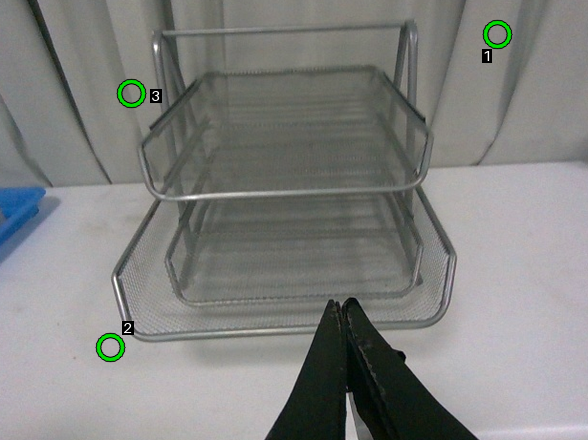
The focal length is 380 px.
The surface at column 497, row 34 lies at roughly 54.8 centimetres from the camera.
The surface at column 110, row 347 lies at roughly 38.9 centimetres from the camera.
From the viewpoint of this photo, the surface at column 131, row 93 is 55.9 centimetres away.
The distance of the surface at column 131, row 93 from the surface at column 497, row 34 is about 54.1 centimetres.
